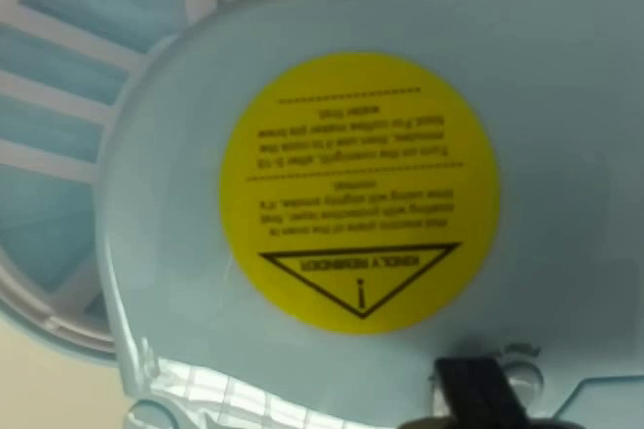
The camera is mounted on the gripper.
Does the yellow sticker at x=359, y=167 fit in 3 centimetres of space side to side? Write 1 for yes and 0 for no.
0
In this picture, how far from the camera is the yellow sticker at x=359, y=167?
16.2 centimetres
